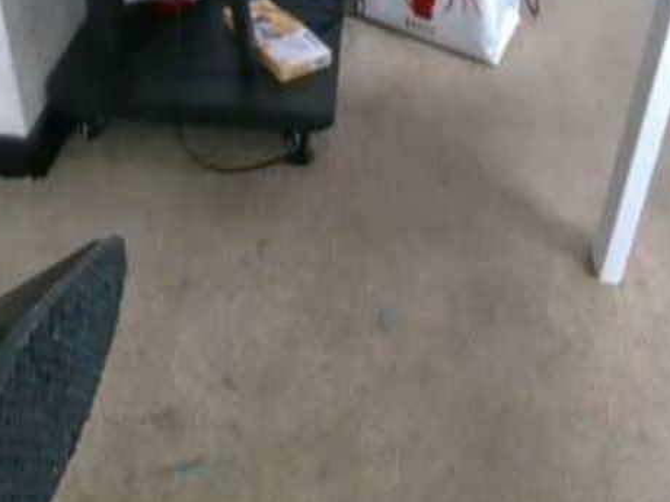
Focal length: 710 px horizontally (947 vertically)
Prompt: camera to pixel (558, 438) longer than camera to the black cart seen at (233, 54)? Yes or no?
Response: no

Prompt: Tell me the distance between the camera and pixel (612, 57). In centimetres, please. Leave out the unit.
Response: 133.6

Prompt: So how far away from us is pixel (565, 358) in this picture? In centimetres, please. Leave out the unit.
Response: 82.5

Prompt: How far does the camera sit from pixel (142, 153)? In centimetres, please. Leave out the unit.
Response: 105.9

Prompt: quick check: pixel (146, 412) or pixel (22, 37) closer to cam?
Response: pixel (146, 412)

